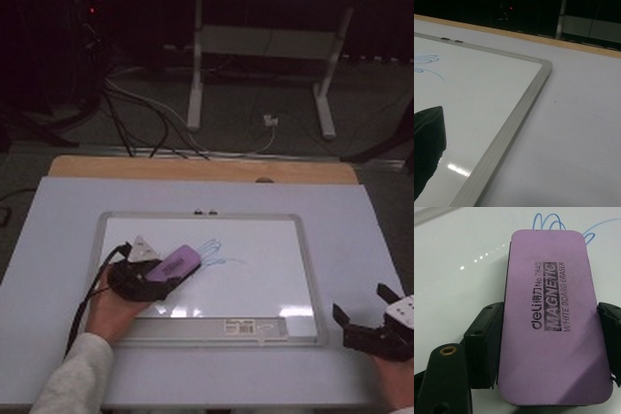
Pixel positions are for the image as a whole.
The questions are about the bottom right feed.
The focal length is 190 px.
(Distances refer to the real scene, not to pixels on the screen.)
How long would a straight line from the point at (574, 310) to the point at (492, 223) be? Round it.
about 13 cm
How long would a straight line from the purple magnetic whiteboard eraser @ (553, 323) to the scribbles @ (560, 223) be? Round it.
about 14 cm
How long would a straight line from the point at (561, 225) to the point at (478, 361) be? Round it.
about 16 cm
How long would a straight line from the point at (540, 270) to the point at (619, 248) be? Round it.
about 12 cm
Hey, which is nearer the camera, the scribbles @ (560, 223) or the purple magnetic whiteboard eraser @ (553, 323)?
the purple magnetic whiteboard eraser
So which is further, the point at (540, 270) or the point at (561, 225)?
the point at (561, 225)
